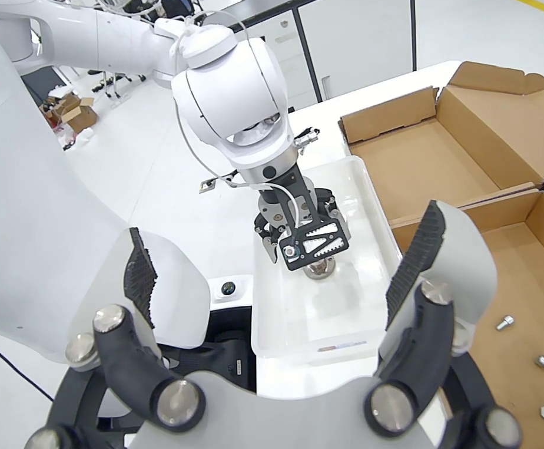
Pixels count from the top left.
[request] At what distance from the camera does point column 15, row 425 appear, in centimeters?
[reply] Its depth is about 143.7 cm.
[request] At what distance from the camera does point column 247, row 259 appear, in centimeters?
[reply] Its depth is about 151.3 cm.
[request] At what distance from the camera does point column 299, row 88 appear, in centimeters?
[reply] Its depth is about 101.8 cm.
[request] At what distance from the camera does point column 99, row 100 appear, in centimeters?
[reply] Its depth is about 472.7 cm.
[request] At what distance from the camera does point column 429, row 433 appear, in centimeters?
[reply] Its depth is about 29.2 cm.
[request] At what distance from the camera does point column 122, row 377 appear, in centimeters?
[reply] Its depth is about 6.6 cm.
